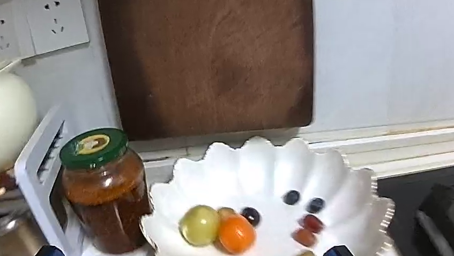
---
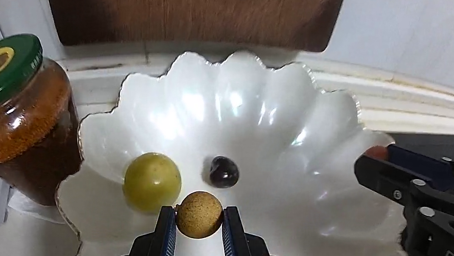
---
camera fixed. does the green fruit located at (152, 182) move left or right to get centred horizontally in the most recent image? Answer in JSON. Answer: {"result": "right"}
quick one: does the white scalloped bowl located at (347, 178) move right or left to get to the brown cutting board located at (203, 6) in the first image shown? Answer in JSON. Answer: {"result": "left"}
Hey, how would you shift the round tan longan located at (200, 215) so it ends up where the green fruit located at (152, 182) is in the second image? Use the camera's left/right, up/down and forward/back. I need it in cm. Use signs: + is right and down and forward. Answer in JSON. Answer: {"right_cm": -3.6, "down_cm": -0.3, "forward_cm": 8.2}
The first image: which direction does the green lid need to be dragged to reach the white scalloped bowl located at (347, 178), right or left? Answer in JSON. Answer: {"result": "right"}
